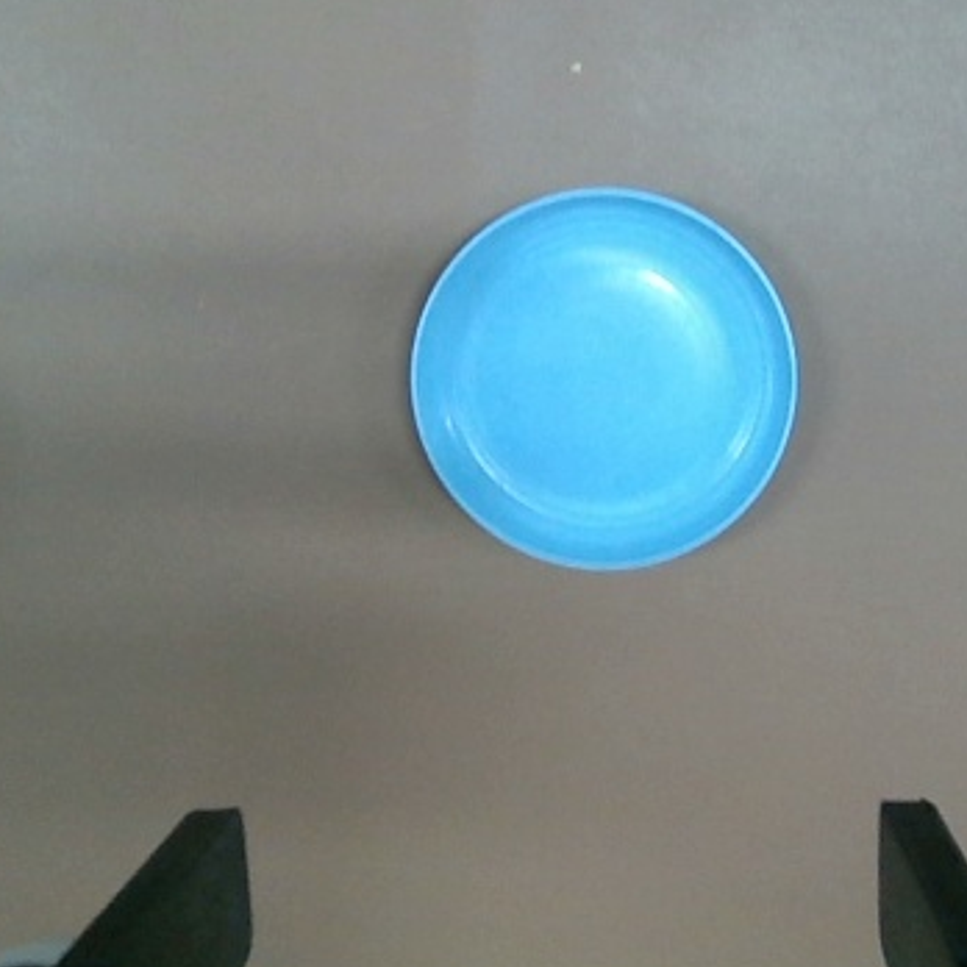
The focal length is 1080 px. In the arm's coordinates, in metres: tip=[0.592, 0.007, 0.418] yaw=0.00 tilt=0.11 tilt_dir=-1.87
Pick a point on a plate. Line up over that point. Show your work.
Plate: at (607, 376)
Going straight down, the gripper lands at: (630, 375)
Offset right in the picture ≈ -0.013 m
Offset up in the picture ≈ 0.000 m
Picture right, in the arm's axes = (cos(yaw), sin(yaw)) = (cos(0.00), sin(0.00)) = (1.000, 0.000)
Picture up, in the arm's axes = (-sin(yaw), cos(yaw)) = (0.000, 1.000)
Move = offset right × picture right + offset up × picture up = -0.013 × (1.000, 0.000) + 0.000 × (0.000, 1.000) = (-0.013, 0.000) m
Goal = tip + move = (0.592, 0.007) + (-0.013, 0.000) = (0.579, 0.007) m
Distance to move = √((-0.013)² + 0.000²) = 0.013 m
Lined up before the move (within 0.02 m)? 0.013 < 0.02, so yes
